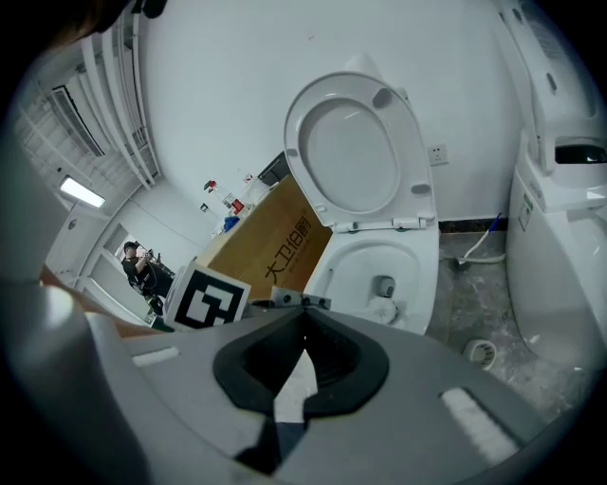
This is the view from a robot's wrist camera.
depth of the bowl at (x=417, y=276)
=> That's 11.0in.
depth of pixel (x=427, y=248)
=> That's 11.3in.
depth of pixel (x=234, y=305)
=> That's 4.7in.
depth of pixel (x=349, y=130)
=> That's 10.3in.
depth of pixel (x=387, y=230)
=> That's 15.5in.
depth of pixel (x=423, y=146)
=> That's 7.5in.
